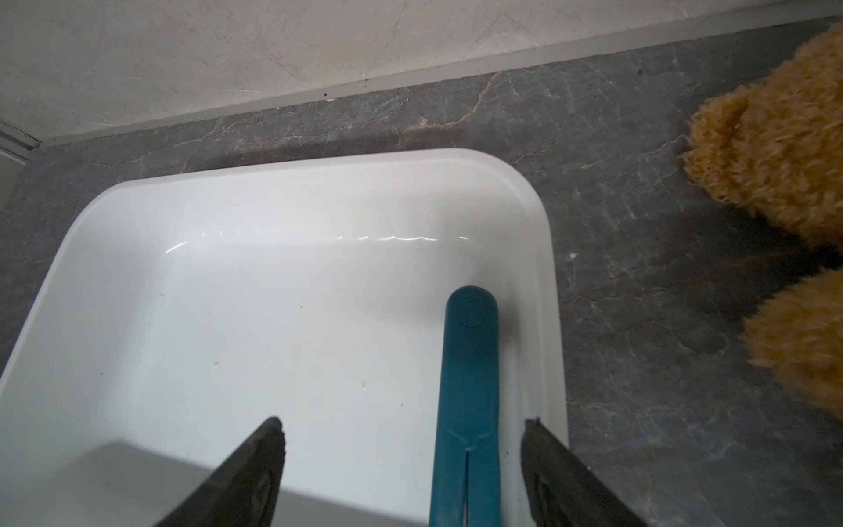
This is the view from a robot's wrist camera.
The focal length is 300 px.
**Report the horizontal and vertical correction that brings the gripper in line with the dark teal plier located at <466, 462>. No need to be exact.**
3 centimetres to the right, then 7 centimetres down

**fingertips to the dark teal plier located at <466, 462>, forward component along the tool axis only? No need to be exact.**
3 centimetres

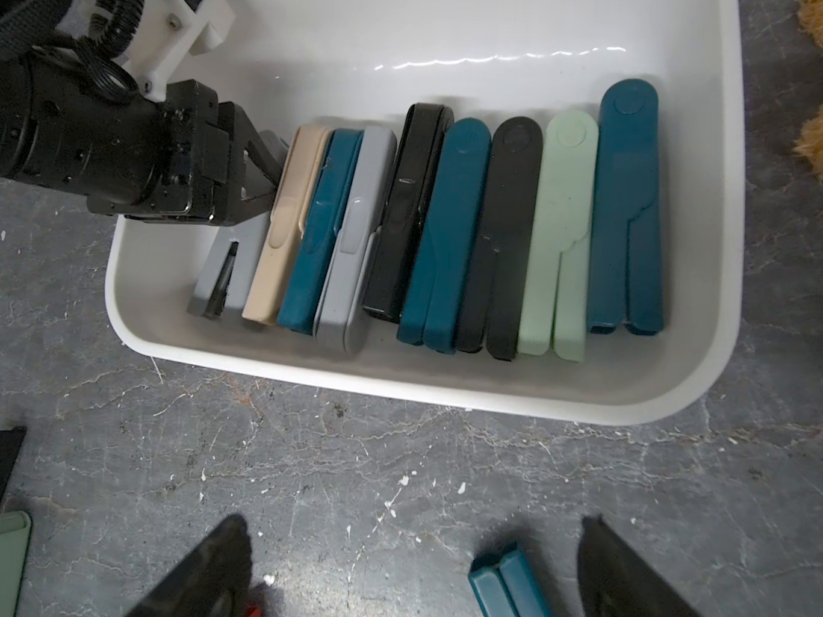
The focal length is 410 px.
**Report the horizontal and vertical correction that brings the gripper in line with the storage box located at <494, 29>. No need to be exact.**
5 centimetres to the right, then 12 centimetres up

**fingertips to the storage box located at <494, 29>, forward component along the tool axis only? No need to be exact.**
26 centimetres

